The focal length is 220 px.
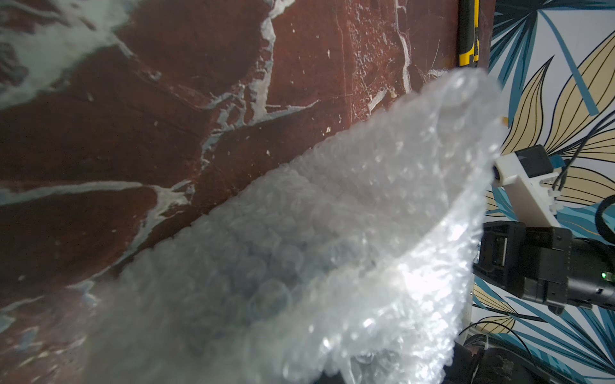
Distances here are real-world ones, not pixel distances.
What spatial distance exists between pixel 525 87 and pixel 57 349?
0.68 metres

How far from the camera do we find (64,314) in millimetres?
93

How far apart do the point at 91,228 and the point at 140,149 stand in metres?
0.04

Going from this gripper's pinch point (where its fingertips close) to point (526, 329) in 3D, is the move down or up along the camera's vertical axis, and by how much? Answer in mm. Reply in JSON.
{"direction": "down", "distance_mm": 281}

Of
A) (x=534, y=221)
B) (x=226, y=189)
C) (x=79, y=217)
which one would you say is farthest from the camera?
(x=534, y=221)

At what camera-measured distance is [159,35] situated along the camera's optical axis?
0.10 metres

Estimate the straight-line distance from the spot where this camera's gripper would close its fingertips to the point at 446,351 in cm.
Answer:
6.4

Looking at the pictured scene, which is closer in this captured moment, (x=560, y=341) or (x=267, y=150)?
(x=267, y=150)

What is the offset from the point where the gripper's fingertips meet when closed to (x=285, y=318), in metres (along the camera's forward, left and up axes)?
(-0.035, 0.006, 0.017)

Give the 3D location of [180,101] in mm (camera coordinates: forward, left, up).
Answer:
(107, 63, 42)

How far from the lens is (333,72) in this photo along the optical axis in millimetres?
167

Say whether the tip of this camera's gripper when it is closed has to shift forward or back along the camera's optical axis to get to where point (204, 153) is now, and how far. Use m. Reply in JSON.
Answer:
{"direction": "forward", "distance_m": 0.023}

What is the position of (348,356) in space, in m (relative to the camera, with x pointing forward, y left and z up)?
(0.062, -0.012, -0.044)

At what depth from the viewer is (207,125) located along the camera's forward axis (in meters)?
0.12

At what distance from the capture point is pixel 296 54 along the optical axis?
14.4 cm

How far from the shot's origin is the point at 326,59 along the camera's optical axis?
0.526 ft

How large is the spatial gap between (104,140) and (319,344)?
0.11 m

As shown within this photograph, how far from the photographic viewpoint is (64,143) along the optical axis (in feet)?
0.28

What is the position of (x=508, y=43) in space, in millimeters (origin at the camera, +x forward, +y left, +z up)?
(419, -395, 271)

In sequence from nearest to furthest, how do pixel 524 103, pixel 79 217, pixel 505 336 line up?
pixel 79 217 < pixel 524 103 < pixel 505 336

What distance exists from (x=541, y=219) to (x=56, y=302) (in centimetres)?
37.5

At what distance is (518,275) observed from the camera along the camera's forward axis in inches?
8.30

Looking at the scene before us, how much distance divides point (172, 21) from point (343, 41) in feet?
0.39

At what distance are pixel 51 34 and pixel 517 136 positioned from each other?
655mm

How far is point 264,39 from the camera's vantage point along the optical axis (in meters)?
0.13

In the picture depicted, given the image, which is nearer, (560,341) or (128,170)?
(128,170)

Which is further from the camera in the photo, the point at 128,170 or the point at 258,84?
the point at 258,84
